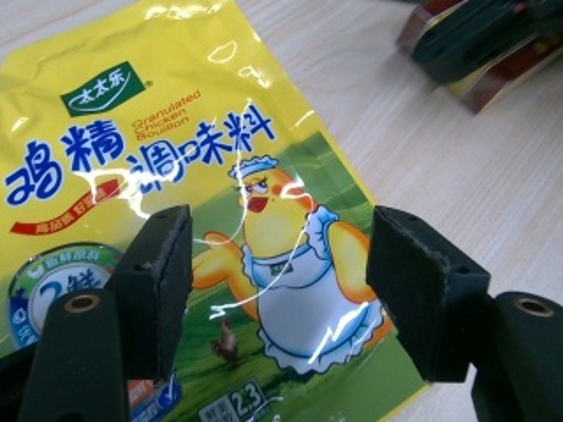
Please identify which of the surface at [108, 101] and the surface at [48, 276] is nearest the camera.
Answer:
The surface at [48, 276].
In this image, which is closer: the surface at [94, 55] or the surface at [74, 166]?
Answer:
The surface at [74, 166].
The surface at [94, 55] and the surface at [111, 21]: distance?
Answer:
0.025 meters.
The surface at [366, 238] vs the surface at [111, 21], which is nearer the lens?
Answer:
The surface at [366, 238].
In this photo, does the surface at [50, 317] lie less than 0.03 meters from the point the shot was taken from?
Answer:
No.
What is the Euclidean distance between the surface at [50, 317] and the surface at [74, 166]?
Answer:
0.097 meters.
